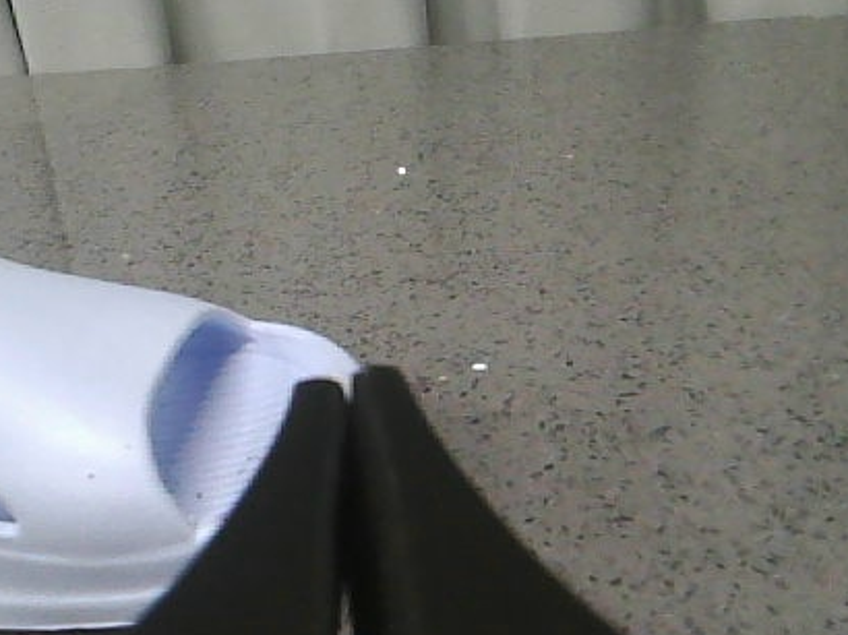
the slipper seen at (5, 443) left/right of gripper: Left.
end effector advance needed to reach the slipper seen at (5, 443): 8.5 centimeters.
